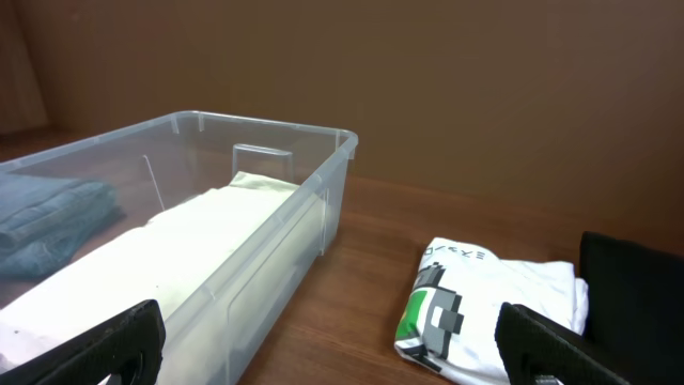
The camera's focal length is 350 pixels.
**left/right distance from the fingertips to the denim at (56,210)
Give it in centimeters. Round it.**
29 to the left

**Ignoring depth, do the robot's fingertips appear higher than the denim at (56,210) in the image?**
no

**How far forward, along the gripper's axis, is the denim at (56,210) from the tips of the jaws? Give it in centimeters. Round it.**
24

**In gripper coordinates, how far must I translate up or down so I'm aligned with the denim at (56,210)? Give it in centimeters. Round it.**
9 down

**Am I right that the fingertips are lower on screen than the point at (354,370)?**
no

